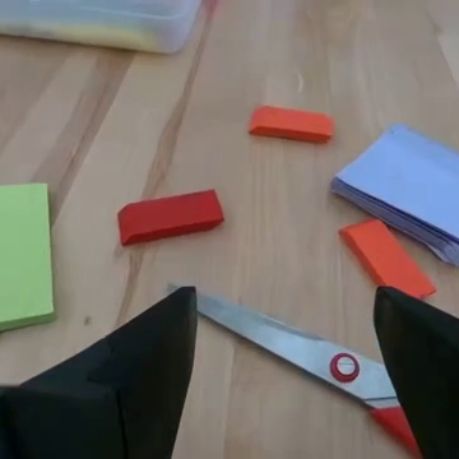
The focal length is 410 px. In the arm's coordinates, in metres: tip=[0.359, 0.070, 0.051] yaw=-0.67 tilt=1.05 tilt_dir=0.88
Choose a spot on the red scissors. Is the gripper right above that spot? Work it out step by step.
Red scissors: pixel (274, 337)
Where the gripper would land: (265, 385)
Error right in the picture ≈ 0.004 m
Error up in the picture ≈ 0.018 m
Picture right, in the arm's axes = (cos(yaw), sin(yaw)) = (cos(-0.67), sin(-0.67)) = (0.784, -0.621)
Picture up, in the arm's axes = (-sin(yaw), cos(yaw)) = (0.621, 0.784)
Move = error right × picture right + error up × picture up = 0.004 × (0.784, -0.621) + 0.018 × (0.621, 0.784) = (0.014, 0.012) m
Goal = tip + move = (0.359, 0.070) + (0.014, 0.012) = (0.373, 0.082) m
Length of the move = √(0.014² + 0.012²) = 0.018 m
Lined up (within 0.02 m)? 0.018 < 0.02, so yes
